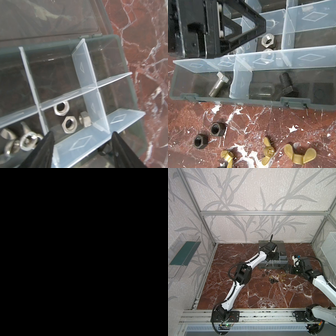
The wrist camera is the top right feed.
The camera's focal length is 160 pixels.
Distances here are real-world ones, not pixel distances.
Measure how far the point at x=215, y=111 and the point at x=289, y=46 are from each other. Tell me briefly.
Just about 181 millimetres.
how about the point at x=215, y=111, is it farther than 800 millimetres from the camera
No
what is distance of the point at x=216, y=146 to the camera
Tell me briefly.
The point at x=216, y=146 sits about 290 millimetres away.
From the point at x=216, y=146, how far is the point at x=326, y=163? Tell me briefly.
Looks like 190 millimetres.
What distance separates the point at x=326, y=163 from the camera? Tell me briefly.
The point at x=326, y=163 sits about 201 millimetres away.
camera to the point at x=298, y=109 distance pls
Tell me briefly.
I'd say 241 millimetres.
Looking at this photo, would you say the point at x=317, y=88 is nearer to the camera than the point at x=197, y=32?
No
